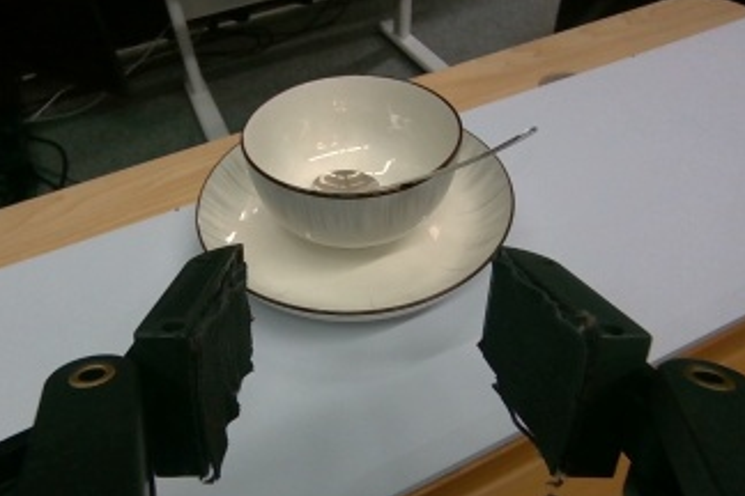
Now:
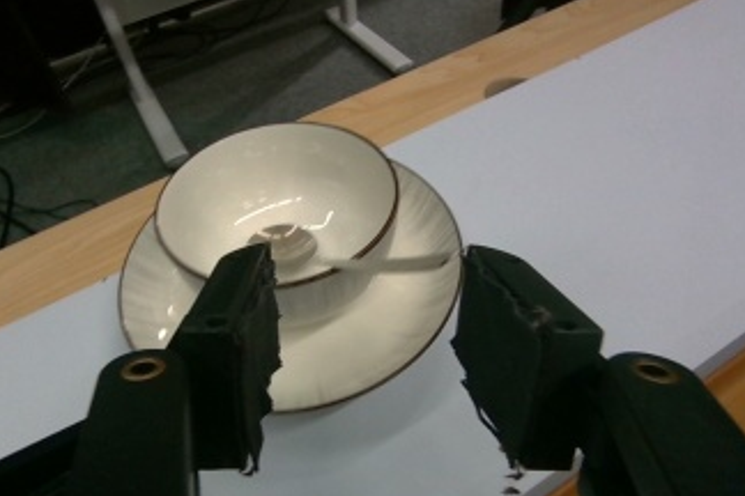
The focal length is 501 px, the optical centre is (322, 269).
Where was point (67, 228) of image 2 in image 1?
[142, 170]
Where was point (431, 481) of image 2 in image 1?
[468, 393]
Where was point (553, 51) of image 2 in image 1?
[607, 52]
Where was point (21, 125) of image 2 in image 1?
[80, 106]
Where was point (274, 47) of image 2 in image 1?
[327, 53]
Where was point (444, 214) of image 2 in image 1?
[497, 170]
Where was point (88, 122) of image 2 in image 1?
[143, 109]
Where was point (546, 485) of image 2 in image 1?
hidden
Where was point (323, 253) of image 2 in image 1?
hidden
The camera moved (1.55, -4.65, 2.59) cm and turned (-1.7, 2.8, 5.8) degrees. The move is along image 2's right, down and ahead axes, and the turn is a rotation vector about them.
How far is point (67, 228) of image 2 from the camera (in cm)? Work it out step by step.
In image 1: (142, 170)
Lens distortion: small
Corrected for the turn = (142, 170) rotated by (1.7, -2.8, -5.8) degrees = (103, 173)
Parallax in y = 173 - 228 = -55 px
Pixels from centre = 173 - 269 = -96 px
Depth = (focal length * move down - pixels from centre * move ahead) / parallax = (501 * (-4.65) - (-96) * 2.59) / (-55) = (-2329.65 - (-248.64)) / (-55) = -2081.01 / (-55) = 37.8 cm
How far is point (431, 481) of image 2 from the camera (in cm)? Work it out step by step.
In image 1: (468, 393)
Lens distortion: small
Corrected for the turn = (468, 393) rotated by (1.7, -2.8, -5.8) degrees = (452, 362)
Parallax in y = 362 - 481 = -119 px
Pixels from centre = 362 - 269 = 93 px
Depth = (focal length * move down - pixels from centre * move ahead) / parallax = (501 * (-4.65) - 93 * 2.59) / (-119) = (-2329.65 - 240.87) / (-119) = -2570.52 / (-119) = 21.6 cm
